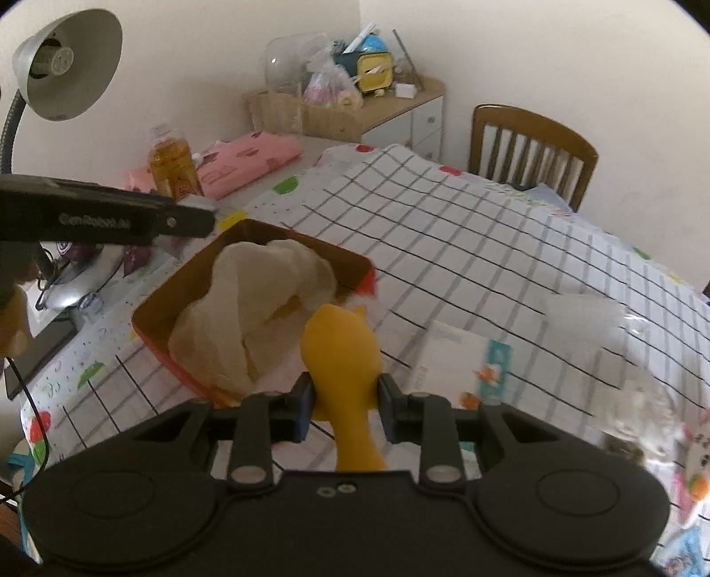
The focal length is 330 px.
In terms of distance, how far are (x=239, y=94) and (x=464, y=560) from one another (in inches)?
37.80

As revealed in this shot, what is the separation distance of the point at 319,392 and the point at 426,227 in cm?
36.7

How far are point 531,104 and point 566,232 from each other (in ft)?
2.469

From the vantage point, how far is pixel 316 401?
125 mm

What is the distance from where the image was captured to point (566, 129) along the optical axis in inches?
29.12

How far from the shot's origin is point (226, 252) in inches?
11.43

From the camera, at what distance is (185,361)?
29.0 cm

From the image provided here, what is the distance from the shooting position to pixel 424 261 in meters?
0.397

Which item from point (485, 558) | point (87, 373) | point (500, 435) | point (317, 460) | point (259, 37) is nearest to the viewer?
point (485, 558)

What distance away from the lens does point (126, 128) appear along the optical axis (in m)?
0.525

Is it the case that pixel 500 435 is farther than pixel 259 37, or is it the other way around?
pixel 259 37

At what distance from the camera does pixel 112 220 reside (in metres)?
0.107

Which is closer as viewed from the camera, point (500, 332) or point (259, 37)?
point (500, 332)

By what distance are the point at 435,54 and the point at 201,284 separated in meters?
1.137

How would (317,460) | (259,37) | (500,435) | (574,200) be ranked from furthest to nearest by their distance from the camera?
(574,200) → (259,37) → (317,460) → (500,435)

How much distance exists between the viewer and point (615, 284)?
354 mm

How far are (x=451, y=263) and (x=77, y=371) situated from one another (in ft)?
1.611

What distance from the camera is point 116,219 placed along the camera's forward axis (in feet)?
0.354

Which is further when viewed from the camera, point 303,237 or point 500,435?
point 303,237

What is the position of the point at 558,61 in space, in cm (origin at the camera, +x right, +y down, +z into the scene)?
(67.4, -77.5, 67.8)

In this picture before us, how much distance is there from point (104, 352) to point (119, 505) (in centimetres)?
38.4

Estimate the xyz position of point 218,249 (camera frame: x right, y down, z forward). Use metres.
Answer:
(-0.148, -0.061, 0.354)

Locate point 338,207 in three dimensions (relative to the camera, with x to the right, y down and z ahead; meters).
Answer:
(-0.014, -0.142, 0.480)
